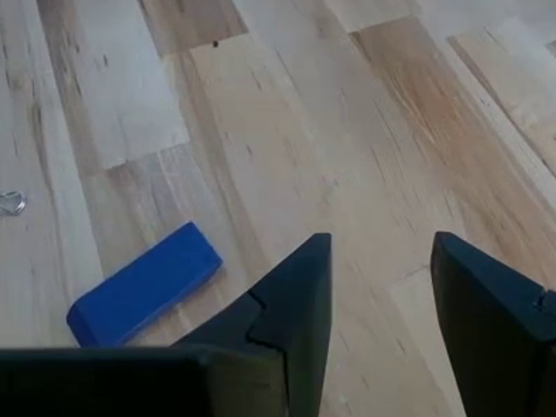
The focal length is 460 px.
Increasing the gripper's distance from the small purple block at 170,272 requires a lateral move to the right.
The vertical direction in the image that takes the gripper away from the small purple block at 170,272 is up.
